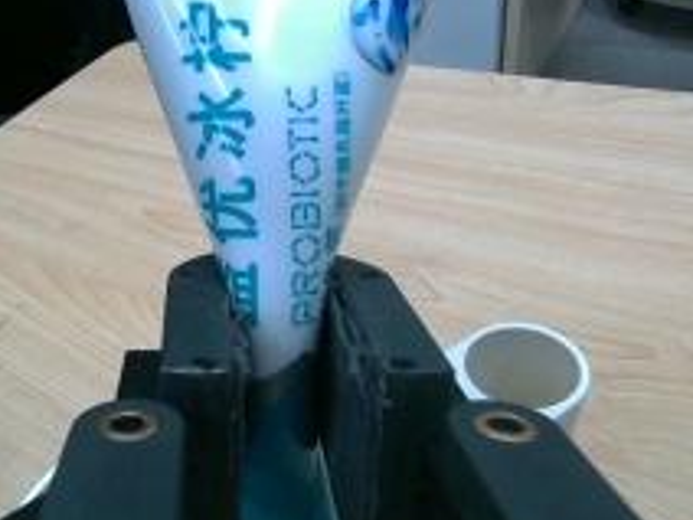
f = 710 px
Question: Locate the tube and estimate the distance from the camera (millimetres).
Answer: x=272, y=122, 77 millimeters

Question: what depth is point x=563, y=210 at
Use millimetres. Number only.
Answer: 329

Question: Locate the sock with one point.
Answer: Can't see any sock

